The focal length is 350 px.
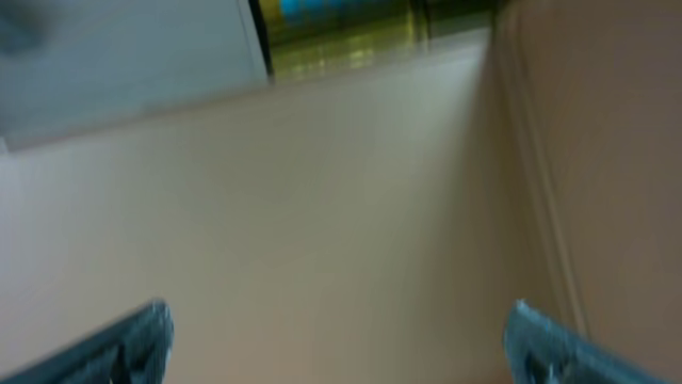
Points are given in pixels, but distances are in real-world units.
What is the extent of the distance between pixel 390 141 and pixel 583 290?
19.97 inches

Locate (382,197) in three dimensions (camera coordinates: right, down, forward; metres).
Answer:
(0.097, 0.016, 0.763)

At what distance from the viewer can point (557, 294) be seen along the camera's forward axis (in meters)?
0.786

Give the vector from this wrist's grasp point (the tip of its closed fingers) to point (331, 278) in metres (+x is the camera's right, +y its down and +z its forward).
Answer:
(-0.013, 0.159, 0.667)

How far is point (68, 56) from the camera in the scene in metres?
1.509

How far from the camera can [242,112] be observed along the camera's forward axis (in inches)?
28.66

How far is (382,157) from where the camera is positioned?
75.9 centimetres

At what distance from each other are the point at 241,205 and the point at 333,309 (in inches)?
11.99

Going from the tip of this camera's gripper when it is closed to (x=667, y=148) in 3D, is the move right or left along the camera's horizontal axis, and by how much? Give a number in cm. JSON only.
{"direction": "right", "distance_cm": 44.2}

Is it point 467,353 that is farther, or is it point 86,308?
point 467,353

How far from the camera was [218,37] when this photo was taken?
1.564 meters

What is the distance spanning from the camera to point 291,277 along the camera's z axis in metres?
0.754

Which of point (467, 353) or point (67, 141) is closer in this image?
point (67, 141)

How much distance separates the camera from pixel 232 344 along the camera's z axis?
2.457 feet

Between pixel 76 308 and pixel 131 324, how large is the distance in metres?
0.839

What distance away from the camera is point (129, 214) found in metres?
0.715

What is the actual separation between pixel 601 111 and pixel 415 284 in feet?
1.564

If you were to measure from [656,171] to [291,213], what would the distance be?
61.6 centimetres

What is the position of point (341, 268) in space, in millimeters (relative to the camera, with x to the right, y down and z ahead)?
(8, 171, 763)

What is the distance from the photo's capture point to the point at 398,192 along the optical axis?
765 mm

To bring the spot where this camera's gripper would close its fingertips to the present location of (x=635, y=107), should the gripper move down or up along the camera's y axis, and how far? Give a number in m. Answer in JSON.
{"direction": "up", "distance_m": 0.153}

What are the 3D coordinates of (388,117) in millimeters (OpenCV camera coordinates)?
(110, -159, 754)

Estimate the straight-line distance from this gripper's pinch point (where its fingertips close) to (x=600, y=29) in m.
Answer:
0.629

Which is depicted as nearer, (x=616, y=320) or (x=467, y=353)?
(x=616, y=320)

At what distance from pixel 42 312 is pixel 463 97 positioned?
1.001 metres
